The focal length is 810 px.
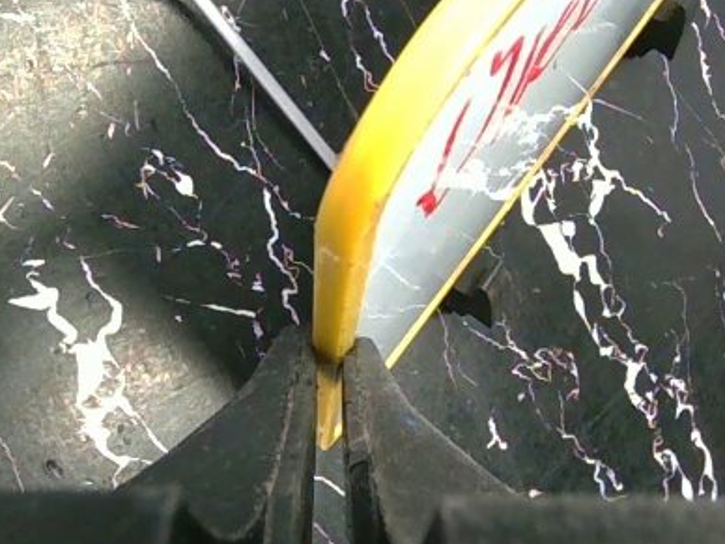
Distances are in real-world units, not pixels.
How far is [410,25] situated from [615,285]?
0.15m

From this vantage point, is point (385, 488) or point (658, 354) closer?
point (385, 488)

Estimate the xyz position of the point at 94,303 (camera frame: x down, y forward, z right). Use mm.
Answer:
(10, 247, -83)

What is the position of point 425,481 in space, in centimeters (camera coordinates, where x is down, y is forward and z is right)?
(2.1, 8.0, 0.6)

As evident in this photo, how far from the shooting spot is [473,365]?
0.32 metres

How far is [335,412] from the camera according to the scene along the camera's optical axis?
0.459 ft

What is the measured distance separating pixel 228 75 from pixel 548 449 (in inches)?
8.02

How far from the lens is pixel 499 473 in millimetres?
334

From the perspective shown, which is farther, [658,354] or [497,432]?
[658,354]

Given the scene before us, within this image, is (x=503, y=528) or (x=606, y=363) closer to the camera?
(x=503, y=528)

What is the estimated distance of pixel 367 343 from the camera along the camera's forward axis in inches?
5.20

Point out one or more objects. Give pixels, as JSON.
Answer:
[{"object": "writing", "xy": [535, 55]}]

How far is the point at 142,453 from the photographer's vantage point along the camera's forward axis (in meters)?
0.26

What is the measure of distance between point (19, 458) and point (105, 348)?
40mm

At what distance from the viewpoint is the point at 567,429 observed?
0.35m

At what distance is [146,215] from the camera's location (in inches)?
9.97

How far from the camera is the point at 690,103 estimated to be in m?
0.38

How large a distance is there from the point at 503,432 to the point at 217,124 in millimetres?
170
